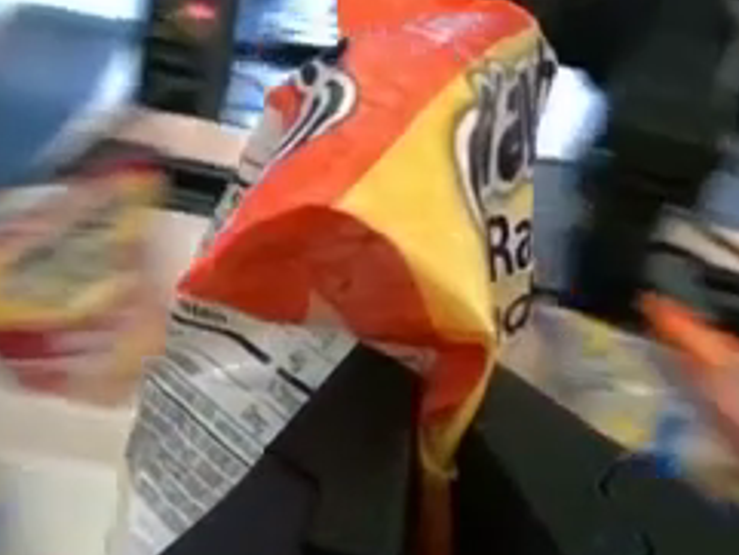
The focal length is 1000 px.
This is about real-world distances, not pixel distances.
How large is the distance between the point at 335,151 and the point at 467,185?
0.013m

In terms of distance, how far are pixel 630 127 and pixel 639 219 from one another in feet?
0.255

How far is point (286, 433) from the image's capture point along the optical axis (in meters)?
0.080

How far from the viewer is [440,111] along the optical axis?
97mm

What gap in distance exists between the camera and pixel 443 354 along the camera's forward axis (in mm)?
92

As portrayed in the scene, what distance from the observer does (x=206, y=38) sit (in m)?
2.196

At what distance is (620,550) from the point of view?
0.063 meters

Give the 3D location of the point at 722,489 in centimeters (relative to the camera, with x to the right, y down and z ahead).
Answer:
(17.7, 10.6, 51.8)

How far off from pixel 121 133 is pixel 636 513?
748 millimetres

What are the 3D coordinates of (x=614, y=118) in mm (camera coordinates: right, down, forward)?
(152, -100, 621)

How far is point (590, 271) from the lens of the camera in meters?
0.684

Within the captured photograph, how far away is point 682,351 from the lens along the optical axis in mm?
575

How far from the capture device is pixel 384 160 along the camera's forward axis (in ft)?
0.297

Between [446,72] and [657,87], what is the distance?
0.553 meters

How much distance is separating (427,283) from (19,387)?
38.0 centimetres

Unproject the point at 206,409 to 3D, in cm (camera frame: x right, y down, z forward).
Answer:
(-1.8, 1.4, 10.7)

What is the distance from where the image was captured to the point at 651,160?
631 mm
